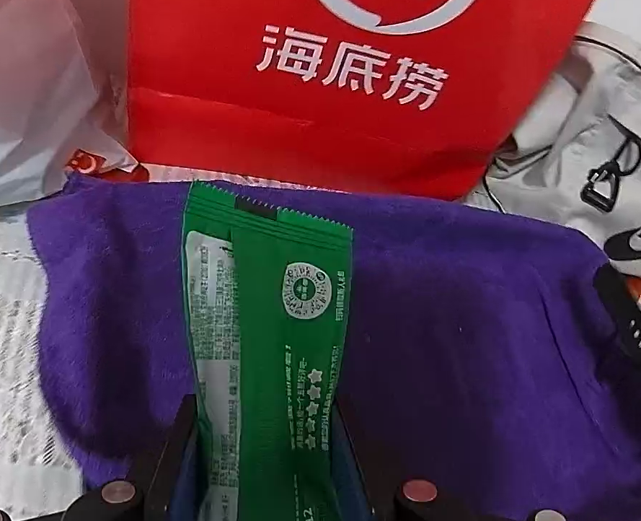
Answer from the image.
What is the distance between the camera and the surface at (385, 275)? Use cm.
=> 24.9
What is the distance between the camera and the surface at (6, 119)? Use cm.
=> 15.8
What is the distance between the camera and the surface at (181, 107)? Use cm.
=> 22.3
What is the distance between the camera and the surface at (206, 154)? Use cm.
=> 25.0
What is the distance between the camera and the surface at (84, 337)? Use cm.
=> 14.4
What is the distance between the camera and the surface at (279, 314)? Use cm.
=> 10.0
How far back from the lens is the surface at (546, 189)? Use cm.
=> 30.1
